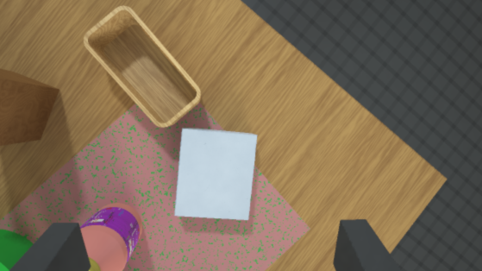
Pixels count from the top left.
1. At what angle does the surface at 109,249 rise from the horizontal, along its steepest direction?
58°
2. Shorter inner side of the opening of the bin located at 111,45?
47 millimetres
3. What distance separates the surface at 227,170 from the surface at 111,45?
177 millimetres
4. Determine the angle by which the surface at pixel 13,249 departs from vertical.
0°
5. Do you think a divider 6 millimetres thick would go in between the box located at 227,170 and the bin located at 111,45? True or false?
true
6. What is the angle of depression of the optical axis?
82°
